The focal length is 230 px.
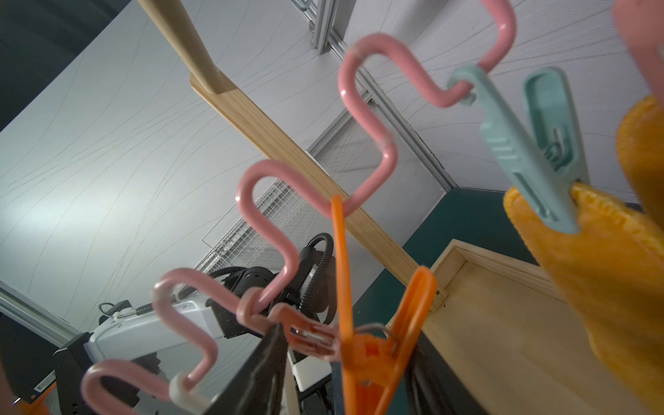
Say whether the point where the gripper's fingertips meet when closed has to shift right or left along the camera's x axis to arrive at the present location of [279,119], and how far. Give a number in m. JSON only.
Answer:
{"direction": "left", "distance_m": 0.173}

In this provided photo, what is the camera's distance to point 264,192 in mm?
671

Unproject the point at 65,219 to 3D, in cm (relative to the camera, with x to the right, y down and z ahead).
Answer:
(-69.6, 3.9, 58.9)

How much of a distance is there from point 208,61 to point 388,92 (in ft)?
1.648

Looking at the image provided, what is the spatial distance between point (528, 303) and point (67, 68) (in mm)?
1066

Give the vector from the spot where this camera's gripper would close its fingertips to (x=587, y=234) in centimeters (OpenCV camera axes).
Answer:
(9.8, -3.8, -0.2)

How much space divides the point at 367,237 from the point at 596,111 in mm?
355

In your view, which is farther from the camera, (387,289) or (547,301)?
(387,289)

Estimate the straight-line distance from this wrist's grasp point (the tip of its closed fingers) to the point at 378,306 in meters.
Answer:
0.561

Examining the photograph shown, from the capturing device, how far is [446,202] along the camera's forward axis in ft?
2.350

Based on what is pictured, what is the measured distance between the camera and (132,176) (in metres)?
0.609

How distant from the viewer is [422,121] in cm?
63.2

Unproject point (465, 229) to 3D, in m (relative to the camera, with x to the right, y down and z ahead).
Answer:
(0.313, 0.062, 0.581)

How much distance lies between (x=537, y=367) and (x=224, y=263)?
2.268ft

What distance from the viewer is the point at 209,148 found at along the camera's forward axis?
63.9cm

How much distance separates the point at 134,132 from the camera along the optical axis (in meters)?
0.600

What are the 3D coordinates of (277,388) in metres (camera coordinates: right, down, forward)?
(-0.023, 0.064, 0.085)

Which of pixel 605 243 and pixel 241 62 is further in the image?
pixel 241 62

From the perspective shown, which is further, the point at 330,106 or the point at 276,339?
the point at 330,106

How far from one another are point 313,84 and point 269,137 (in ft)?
1.320

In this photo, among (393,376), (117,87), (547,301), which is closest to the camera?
(393,376)

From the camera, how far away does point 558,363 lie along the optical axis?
29.0 cm

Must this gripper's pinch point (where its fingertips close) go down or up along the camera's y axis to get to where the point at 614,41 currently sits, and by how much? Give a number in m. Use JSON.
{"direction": "up", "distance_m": 0.212}

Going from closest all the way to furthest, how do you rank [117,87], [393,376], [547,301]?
[393,376], [547,301], [117,87]

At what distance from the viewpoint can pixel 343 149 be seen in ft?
2.314

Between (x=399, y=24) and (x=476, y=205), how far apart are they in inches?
17.21

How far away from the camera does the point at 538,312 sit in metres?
0.343
